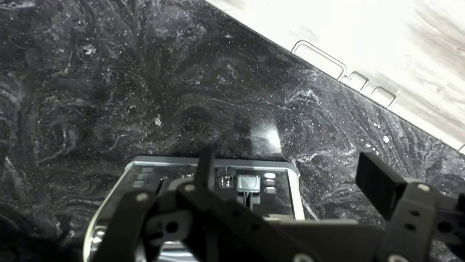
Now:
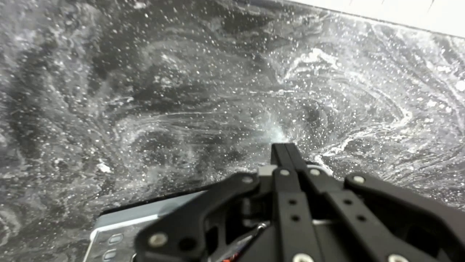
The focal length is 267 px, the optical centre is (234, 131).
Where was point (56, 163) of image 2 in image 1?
[129, 108]
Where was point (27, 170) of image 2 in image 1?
[109, 106]
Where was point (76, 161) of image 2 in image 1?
[143, 110]
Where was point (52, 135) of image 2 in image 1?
[140, 89]
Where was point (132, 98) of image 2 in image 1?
[199, 82]
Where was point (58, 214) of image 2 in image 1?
[106, 146]
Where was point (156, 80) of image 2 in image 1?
[217, 77]
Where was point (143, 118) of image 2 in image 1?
[199, 97]
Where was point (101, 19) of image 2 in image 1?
[205, 36]
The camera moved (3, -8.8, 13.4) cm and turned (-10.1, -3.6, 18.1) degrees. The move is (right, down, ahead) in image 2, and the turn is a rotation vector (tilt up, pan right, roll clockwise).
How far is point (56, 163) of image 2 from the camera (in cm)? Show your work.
Same point in image 1: (129, 108)
Lens distortion: small
Corrected for the turn = (129, 108) rotated by (10.1, 3.6, -18.1) degrees = (137, 93)
Parallax in x = 137 - 56 = 81 px
Pixels from centre = 137 - 234 = -97 px
Depth = (focal length × move right - pixels from centre × move ahead) / parallax = (267 × 3 - (-97) × 13.4) / 81 = (801 - (-1299.8)) / 81 = 2100.8 / 81 = 25.9 cm
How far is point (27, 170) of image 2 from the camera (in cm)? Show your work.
Same point in image 1: (109, 106)
Lens distortion: small
Corrected for the turn = (109, 106) rotated by (10.1, 3.6, -18.1) degrees = (118, 97)
Parallax in x = 118 - 27 = 91 px
Pixels from centre = 118 - 234 = -116 px
Depth = (focal length × move right - pixels from centre × move ahead) / parallax = (267 × 3 - (-116) × 13.4) / 91 = (801 - (-1554.4)) / 91 = 2355.4 / 91 = 25.9 cm
